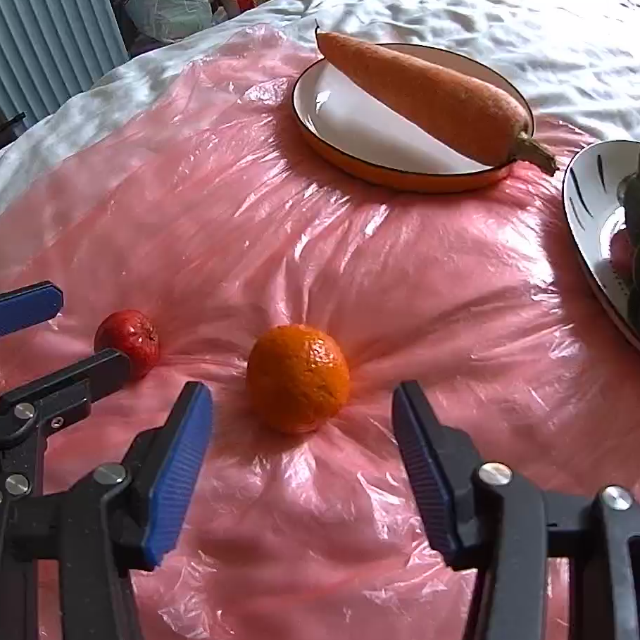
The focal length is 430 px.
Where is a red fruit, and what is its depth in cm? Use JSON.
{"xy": [129, 334], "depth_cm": 18.6}
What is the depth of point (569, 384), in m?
0.162
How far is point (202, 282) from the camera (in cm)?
21.6
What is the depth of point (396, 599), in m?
0.116
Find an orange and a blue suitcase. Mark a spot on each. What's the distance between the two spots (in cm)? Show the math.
Orange: pixel (297, 378), depth ≈ 16.2 cm
Blue suitcase: pixel (32, 16), depth ≈ 88.9 cm
Gap across the image ≈ 109.4 cm
Depth gap = 88.9 - 16.2 = 72.7 cm
Distance = sqrt(gap across the image^2 + depth gap^2) = sqrt(109.4^2 + 72.7^2) = 131.4 cm
